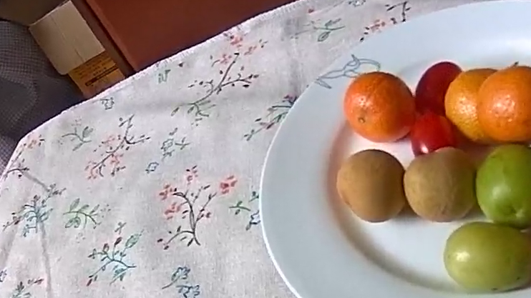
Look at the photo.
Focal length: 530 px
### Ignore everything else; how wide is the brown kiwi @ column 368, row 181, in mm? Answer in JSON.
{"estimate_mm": 26}

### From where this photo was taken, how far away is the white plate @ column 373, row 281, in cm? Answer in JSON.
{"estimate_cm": 19.3}

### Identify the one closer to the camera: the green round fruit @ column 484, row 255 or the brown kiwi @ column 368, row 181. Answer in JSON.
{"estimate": "green round fruit"}

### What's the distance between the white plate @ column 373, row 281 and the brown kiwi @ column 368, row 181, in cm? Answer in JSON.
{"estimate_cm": 3.8}

